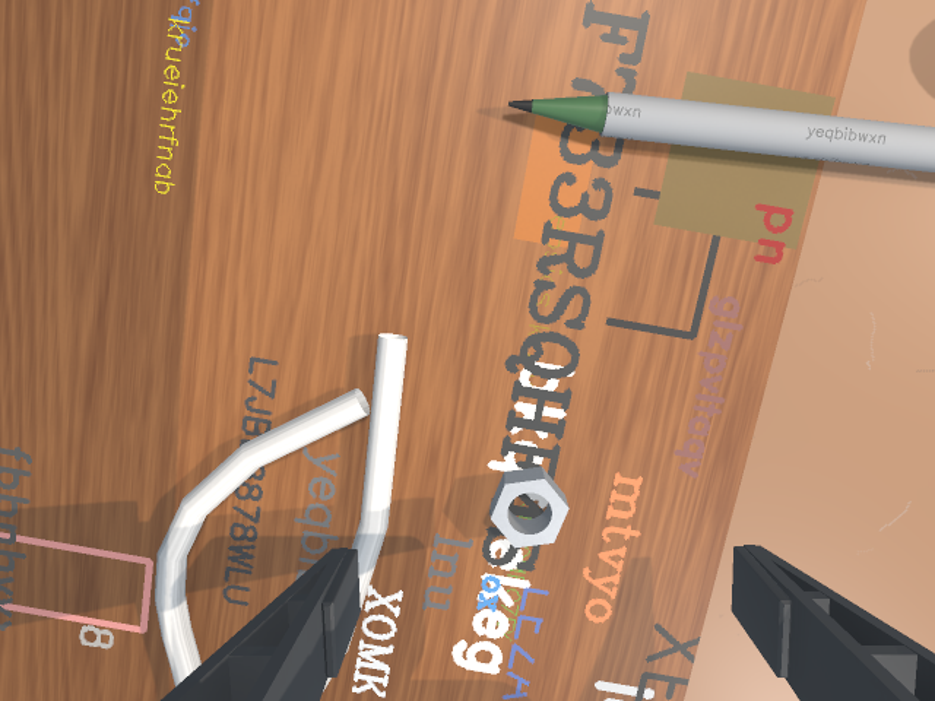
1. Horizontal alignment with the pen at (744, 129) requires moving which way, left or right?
Right.
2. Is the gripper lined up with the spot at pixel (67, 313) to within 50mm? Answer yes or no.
No.
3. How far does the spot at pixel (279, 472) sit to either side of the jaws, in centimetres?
6.2cm to the left.
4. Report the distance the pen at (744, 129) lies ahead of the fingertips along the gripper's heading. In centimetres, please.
3.2cm.
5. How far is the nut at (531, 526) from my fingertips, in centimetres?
4.0cm.
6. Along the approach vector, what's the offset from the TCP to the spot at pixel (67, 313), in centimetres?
4.2cm.
